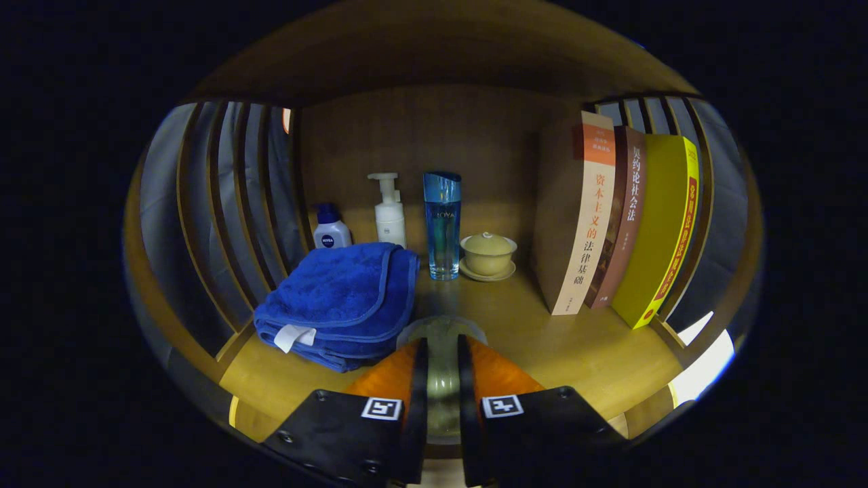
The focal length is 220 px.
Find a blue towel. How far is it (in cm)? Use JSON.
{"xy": [342, 301], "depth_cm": 19.9}
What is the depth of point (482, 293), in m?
0.320
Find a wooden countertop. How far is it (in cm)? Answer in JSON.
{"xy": [576, 345], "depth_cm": 19.8}
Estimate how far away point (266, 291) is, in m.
0.253
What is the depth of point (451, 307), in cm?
28.9
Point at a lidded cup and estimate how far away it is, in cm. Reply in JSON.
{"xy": [487, 252], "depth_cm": 31.4}
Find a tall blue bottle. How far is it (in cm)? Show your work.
Position in the image: (443, 227)
Edge pixels: (426, 226), (459, 226)
Span in the image = 459 − 426 = 33 px
Actual span ≈ 4.9 cm
Distance = focal length × actual span / span in the image = 220 × 4.9 / 33 = 32.7 cm
